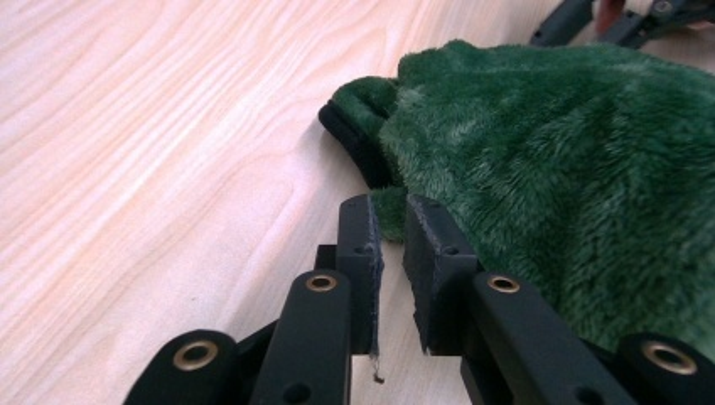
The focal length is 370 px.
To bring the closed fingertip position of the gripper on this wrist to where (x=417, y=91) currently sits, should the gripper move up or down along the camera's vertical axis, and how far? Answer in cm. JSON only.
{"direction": "up", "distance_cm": 5.0}

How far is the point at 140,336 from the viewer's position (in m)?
0.131

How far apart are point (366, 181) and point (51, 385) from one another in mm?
134

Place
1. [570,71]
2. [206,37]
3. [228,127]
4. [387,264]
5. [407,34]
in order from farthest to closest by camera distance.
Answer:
[407,34], [206,37], [228,127], [387,264], [570,71]

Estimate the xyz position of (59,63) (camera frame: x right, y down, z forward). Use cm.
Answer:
(-15.6, -7.3, 19.0)

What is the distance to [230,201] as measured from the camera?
0.161m

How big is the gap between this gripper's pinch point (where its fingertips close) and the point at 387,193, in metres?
0.028

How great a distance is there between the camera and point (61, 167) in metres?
0.161

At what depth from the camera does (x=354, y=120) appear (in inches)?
6.25

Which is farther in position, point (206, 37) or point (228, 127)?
point (206, 37)

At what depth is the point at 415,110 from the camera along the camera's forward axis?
13.7 cm

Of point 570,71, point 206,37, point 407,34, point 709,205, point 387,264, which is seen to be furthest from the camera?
point 407,34

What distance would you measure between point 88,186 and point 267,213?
0.257 ft

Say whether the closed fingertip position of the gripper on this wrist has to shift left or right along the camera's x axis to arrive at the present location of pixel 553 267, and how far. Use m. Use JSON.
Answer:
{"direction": "right", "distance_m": 0.045}

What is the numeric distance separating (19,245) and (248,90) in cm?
11.9

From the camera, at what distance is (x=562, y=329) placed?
0.059 metres

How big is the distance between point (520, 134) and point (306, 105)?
0.112 meters

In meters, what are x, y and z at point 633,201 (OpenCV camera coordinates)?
(0.075, 0.000, 0.099)

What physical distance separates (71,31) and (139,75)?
5.4 centimetres

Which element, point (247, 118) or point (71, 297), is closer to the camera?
point (71, 297)

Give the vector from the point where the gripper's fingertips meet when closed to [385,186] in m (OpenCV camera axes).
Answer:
(0.002, -0.014, 0.038)

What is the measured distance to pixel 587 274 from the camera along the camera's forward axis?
0.104 m

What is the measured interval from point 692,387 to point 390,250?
0.111 meters

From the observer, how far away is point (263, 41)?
0.702 ft

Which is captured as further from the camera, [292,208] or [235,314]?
[292,208]

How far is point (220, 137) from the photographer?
177 mm

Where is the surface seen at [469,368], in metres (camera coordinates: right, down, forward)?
(0.022, 0.033, 0.072)
